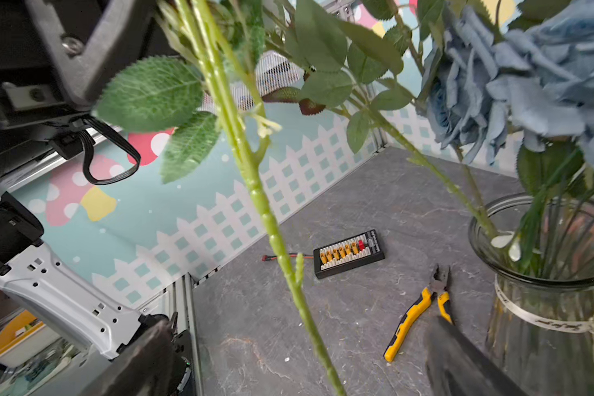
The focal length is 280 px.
(1) What is the remaining forward travel for the fingers to reach the yellow-handled pliers at (434, 292) (mm)? Roughly is fine.
Solution: 260 millimetres
(2) Where is the yellow-handled pliers at (434, 292) left-right relative to the gripper fingers, and how far (mm)? Roughly is fine.
Solution: right 221 millimetres
